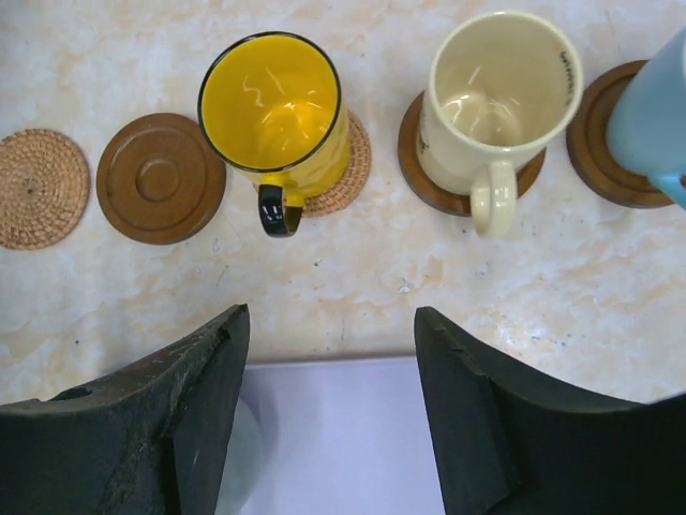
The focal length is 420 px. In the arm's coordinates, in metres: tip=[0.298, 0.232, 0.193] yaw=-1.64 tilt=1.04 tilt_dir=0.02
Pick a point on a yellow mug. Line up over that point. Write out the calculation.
Yellow mug: pixel (272, 113)
Spot straight below the gripper: (369, 324)
Offset right in the picture ~ -0.072 m
Offset up in the picture ~ 0.161 m
Picture right, in the arm's axes = (cos(yaw), sin(yaw)) = (cos(-1.64), sin(-1.64)) = (-0.069, -0.998)
Picture up, in the arm's axes = (-sin(yaw), cos(yaw)) = (0.998, -0.069)
Move = offset right * picture right + offset up * picture up = -0.072 * (-0.069, -0.998) + 0.161 * (0.998, -0.069) = (0.166, 0.061) m
Target = tip + move = (0.298, 0.232) + (0.166, 0.061) = (0.464, 0.293) m
Distance to move = sqrt(0.166**2 + 0.061**2) = 0.177 m
Lined up before the move (within 0.02 m)? 0.177 >= 0.02, so no
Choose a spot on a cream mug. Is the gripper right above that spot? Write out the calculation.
Cream mug: pixel (506, 77)
Spot straight below the gripper: (369, 324)
Offset right in the picture ~ 0.094 m
Offset up in the picture ~ 0.160 m
Picture right, in the arm's axes = (cos(yaw), sin(yaw)) = (cos(-1.64), sin(-1.64)) = (-0.069, -0.998)
Picture up, in the arm's axes = (-sin(yaw), cos(yaw)) = (0.998, -0.069)
Move = offset right * picture right + offset up * picture up = 0.094 * (-0.069, -0.998) + 0.160 * (0.998, -0.069) = (0.153, -0.105) m
Target = tip + move = (0.298, 0.232) + (0.153, -0.105) = (0.451, 0.127) m
Distance to move = sqrt(0.153**2 + (-0.105)**2) = 0.186 m
Lined up (within 0.02 m)? 0.186 >= 0.02, so no
